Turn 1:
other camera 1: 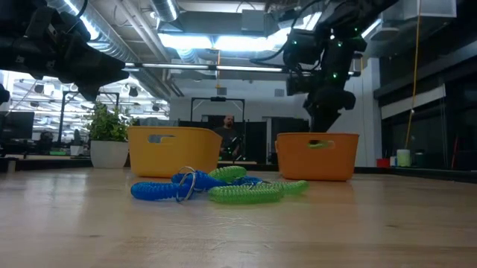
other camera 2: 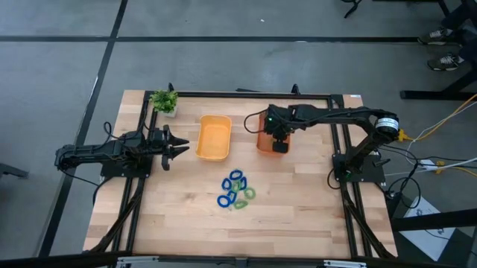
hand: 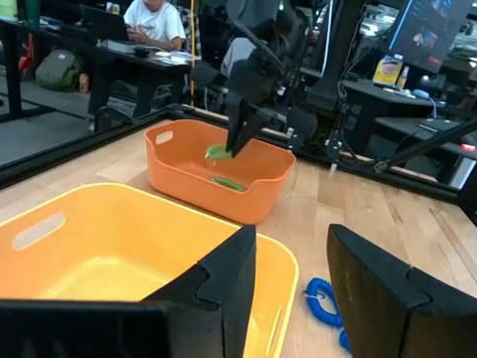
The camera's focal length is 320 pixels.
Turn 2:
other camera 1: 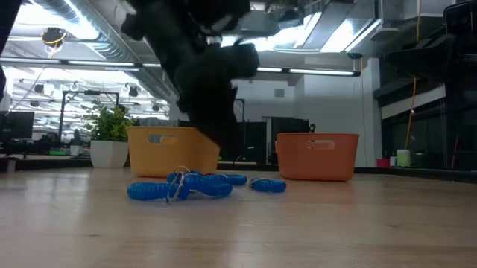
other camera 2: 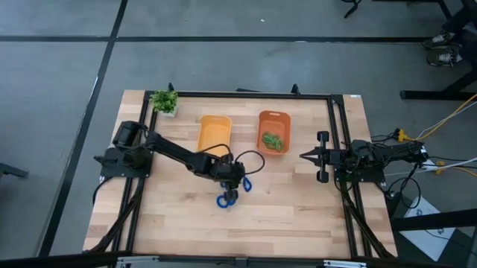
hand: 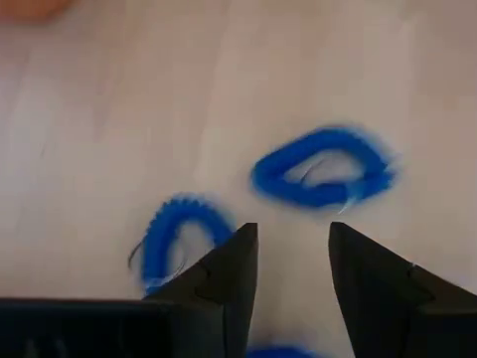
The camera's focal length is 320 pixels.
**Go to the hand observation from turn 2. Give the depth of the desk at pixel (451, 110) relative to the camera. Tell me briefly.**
Estimated at 6.0 in.

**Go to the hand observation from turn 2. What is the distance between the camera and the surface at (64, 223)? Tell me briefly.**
Roughly 5.7 in.

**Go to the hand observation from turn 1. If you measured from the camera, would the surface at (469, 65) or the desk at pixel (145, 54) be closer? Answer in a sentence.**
The surface at (469, 65) is closer.

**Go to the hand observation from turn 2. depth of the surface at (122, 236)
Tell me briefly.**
5.7 in, roughly.

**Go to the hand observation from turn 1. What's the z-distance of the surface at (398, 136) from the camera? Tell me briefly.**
43.5 in, roughly.

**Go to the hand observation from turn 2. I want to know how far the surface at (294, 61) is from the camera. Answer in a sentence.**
Its depth is about 6.3 in.

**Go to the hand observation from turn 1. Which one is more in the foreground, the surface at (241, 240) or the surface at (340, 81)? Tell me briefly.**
Looks like the surface at (241, 240).

